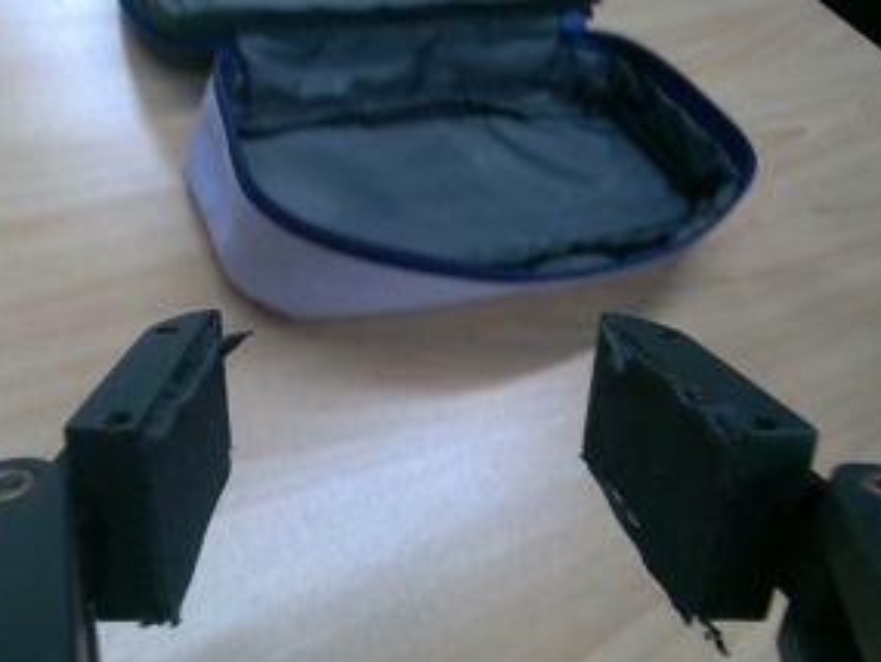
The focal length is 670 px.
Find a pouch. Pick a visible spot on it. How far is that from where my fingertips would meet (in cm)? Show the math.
Where the fingertips would meet: pixel (397, 342), depth ≈ 10.8 cm
Pouch: pixel (452, 153), depth ≈ 28.5 cm
Ahead = object depth - fingertip depth = 28.5 - 10.8 = 17.7 cm
Right of the fingertips ≈ 3.1 cm
Down from the fingertips ≈ -8.8 cm
Total distance = sqrt(ahead^2 + right^2 + down^2) = sqrt(17.7^2 + 3.1^2 + (-8.8)^2) = 20.0 cm
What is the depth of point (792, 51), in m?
0.430
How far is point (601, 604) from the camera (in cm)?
19.9
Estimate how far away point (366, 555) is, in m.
0.191
